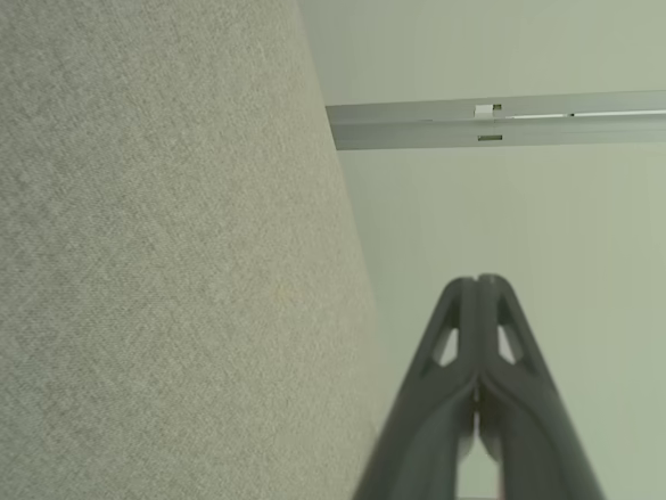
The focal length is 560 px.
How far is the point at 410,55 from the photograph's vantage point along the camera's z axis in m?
0.71

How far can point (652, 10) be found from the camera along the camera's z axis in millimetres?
583

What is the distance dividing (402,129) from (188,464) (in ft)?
1.98

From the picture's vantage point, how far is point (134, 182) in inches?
9.00

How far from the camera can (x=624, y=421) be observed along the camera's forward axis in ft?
3.23

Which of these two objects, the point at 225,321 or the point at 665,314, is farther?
the point at 665,314

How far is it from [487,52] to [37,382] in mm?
634

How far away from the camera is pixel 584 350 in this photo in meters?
0.92

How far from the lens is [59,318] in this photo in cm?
19.8

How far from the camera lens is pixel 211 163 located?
0.28m

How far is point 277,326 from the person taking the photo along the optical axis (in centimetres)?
34.1

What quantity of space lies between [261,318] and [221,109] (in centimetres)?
11.2

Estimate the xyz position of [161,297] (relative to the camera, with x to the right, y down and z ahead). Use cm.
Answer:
(-6.8, 1.9, 24.3)

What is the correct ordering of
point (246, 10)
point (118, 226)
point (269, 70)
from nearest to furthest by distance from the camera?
point (118, 226) < point (246, 10) < point (269, 70)

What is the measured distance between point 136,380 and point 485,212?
672mm

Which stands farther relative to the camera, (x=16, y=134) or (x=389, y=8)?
(x=389, y=8)

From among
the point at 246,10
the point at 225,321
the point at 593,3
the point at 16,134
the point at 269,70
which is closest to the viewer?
the point at 16,134

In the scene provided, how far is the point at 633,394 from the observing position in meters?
0.94

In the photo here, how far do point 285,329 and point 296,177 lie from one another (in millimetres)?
100

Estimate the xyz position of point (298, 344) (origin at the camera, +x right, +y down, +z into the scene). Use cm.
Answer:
(-2.0, 6.1, 37.0)

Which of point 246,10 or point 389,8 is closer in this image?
point 246,10

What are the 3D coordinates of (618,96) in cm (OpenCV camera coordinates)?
(36.0, -19.8, 65.2)

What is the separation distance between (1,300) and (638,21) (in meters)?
0.68
